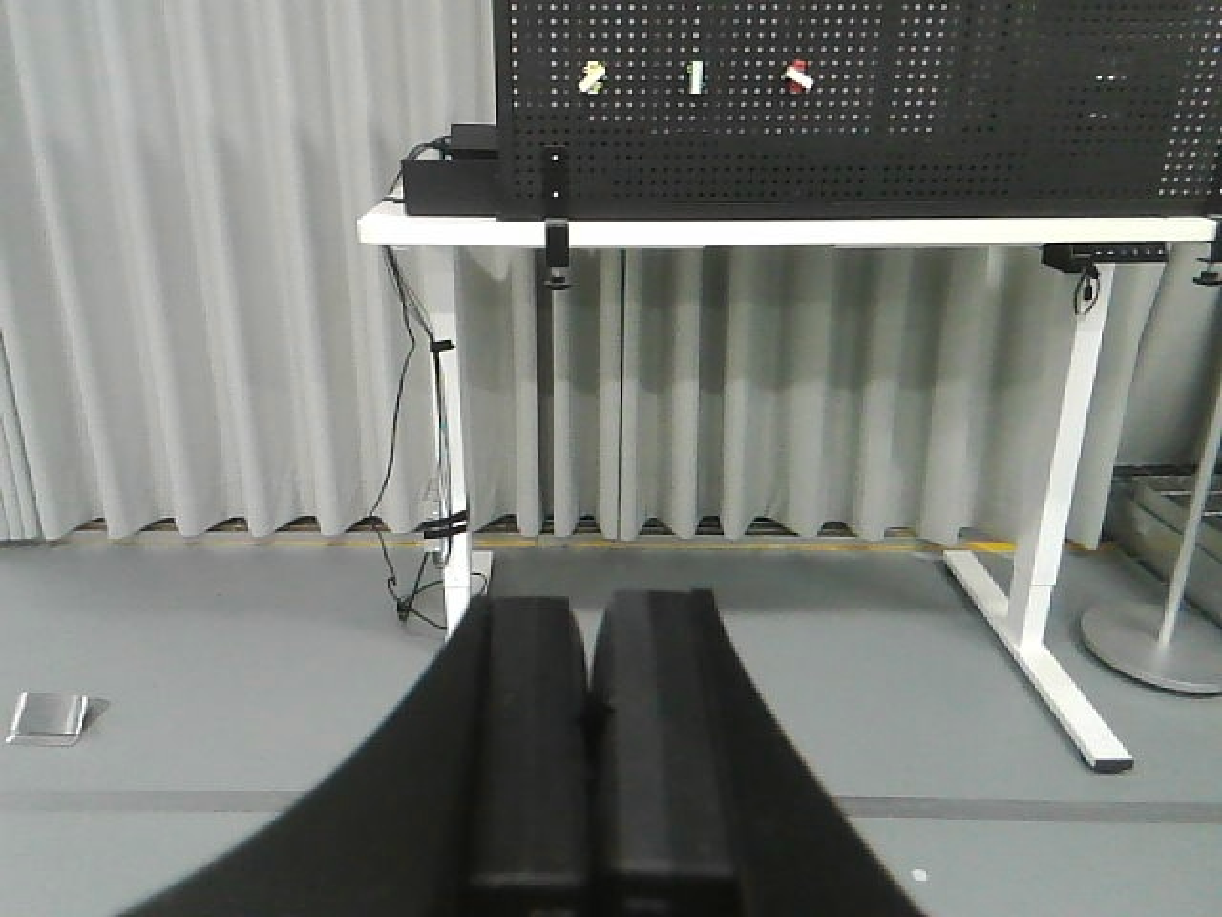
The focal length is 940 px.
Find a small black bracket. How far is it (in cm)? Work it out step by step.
Position in the image: (558, 258)
Edges: (554, 145), (557, 289)
Size in pixels = sqrt((557 - 554)^2 + (289 - 145)^2) = 144 px
True size: about 18.0 cm
Distance from the camera = focal length * true size / size in pixels = 940 * 18.0 / 144 = 117.5 cm
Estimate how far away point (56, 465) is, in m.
2.055
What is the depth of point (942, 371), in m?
2.013
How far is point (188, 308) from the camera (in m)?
1.997
